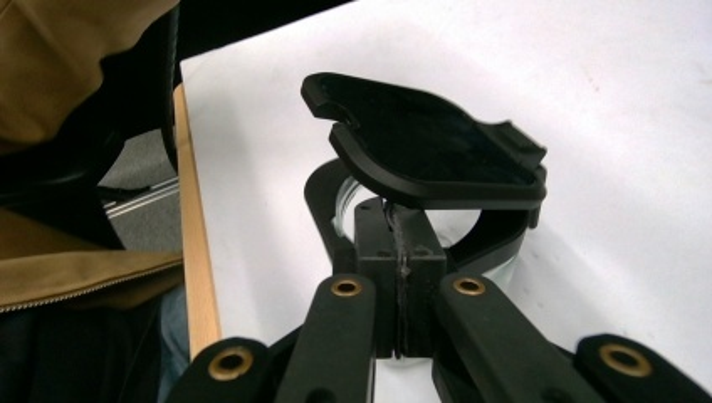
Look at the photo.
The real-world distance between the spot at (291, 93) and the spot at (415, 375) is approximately 28.1 centimeters.
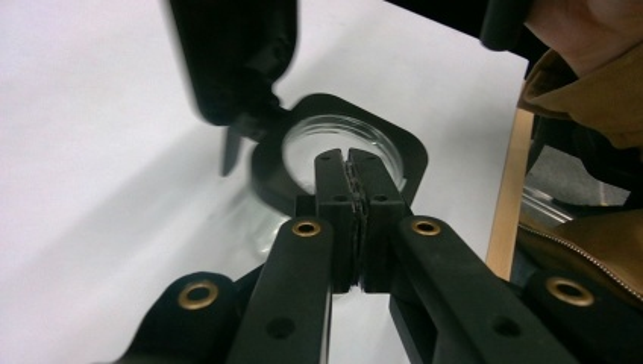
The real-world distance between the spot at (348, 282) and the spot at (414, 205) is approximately 17.6 centimeters.
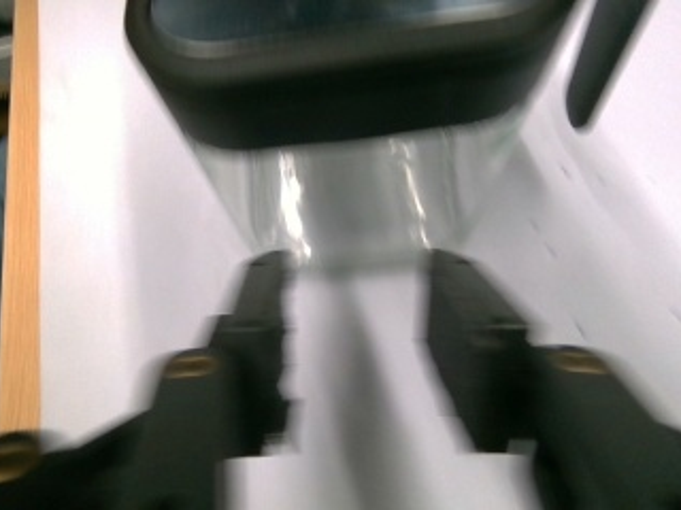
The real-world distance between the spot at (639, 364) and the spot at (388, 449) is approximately 7.3 centimeters.
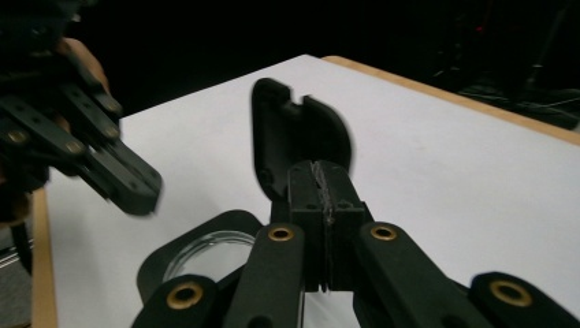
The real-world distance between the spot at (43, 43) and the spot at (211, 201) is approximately 19.2 centimeters.
